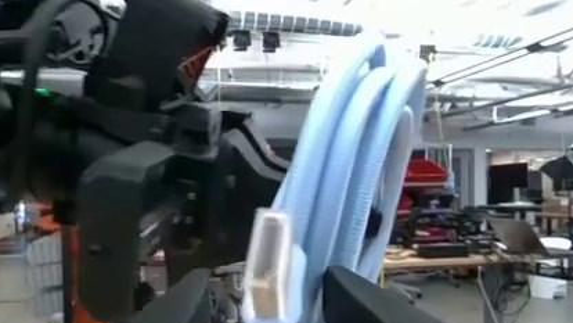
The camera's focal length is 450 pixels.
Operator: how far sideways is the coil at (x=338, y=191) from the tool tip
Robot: Right by 15 millimetres.
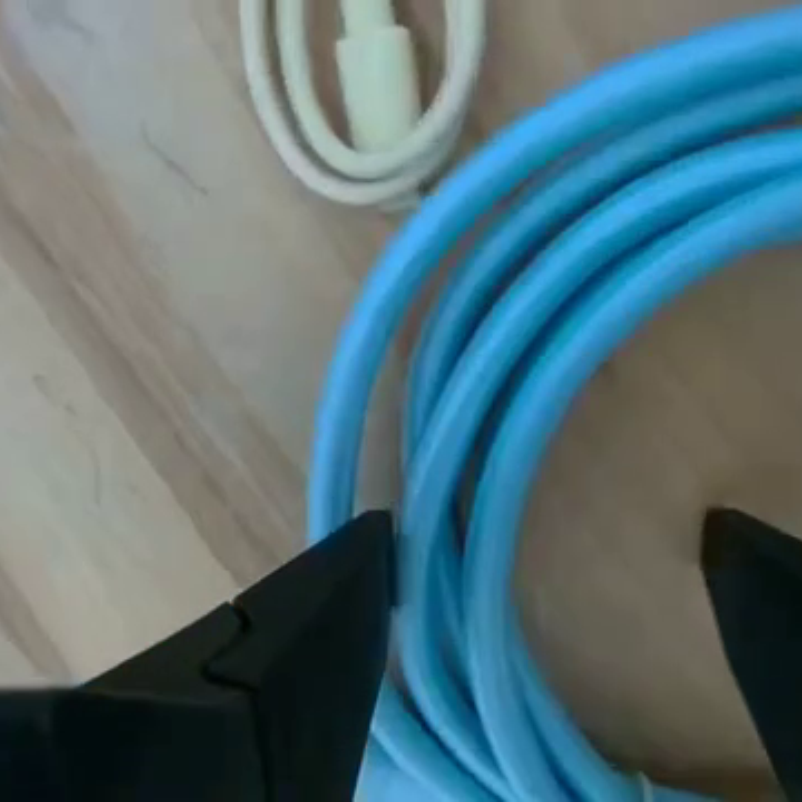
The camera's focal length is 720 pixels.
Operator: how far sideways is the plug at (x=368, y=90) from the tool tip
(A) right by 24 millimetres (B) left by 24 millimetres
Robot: B
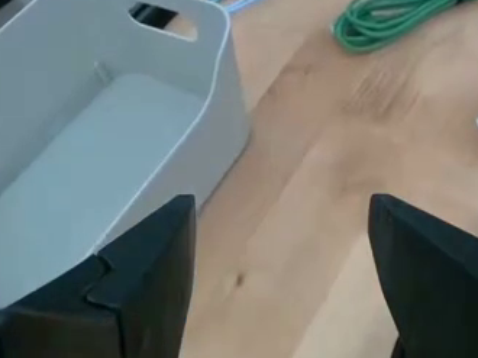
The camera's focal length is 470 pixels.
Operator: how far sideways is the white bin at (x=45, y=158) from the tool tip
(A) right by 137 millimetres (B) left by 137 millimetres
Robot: B
